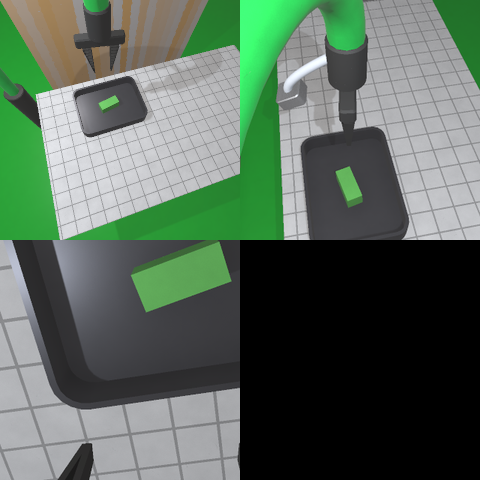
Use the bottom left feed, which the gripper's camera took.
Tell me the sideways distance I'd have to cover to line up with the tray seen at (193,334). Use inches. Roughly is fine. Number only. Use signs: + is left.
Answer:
-1
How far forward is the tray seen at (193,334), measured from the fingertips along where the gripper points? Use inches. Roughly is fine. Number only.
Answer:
11
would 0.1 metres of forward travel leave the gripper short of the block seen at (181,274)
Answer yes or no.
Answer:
yes
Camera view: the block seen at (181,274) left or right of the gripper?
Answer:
right
